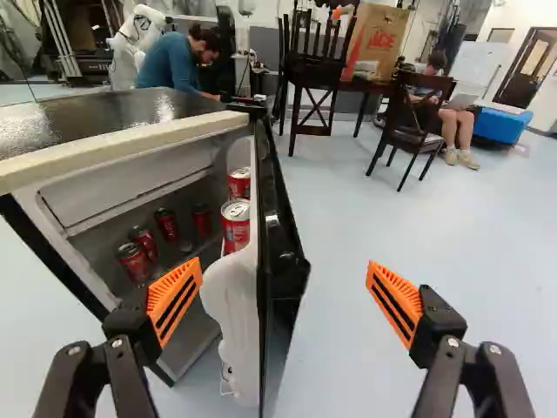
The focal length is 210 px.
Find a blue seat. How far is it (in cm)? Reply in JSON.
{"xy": [503, 123], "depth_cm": 285.0}
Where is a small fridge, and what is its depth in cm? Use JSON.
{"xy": [130, 158], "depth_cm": 32.2}
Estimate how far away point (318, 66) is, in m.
1.765
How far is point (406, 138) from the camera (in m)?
1.752
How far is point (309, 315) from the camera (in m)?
0.911
